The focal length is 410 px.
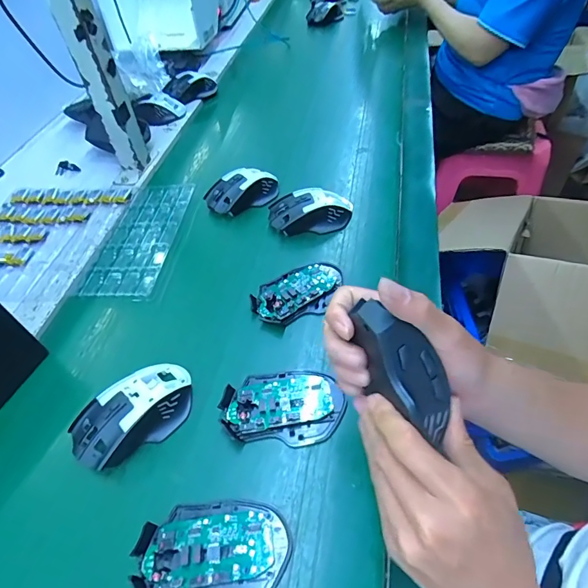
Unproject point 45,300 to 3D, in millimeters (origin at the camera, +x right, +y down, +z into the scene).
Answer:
(-310, 8, 506)

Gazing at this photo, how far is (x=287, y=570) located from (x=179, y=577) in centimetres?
8.0

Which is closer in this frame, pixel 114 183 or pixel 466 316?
pixel 114 183

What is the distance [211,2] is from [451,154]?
2.355 ft

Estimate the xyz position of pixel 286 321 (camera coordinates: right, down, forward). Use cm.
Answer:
(-0.8, 3.1, 45.6)

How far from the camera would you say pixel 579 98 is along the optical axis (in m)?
1.568

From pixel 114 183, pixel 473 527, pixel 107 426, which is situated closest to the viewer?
pixel 473 527

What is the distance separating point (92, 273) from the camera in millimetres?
523

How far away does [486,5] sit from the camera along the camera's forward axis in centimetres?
87.3

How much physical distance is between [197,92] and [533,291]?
73.8 cm

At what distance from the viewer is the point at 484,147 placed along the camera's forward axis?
1080 millimetres

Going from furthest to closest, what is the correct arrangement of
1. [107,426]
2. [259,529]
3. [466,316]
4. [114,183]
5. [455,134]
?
[455,134], [466,316], [114,183], [107,426], [259,529]

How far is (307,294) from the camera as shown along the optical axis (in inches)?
18.45

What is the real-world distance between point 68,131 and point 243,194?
45.0 cm

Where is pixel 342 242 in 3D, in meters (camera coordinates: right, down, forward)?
(0.064, -0.068, 0.535)

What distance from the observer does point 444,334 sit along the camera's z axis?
24.4cm

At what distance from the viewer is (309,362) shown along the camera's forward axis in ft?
1.373

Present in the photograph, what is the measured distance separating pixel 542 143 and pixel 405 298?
110.2cm

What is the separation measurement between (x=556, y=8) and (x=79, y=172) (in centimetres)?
95.0

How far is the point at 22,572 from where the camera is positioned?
375 millimetres

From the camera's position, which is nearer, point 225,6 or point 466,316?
point 466,316

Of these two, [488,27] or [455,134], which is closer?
[488,27]

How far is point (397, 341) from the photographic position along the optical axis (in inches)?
9.64
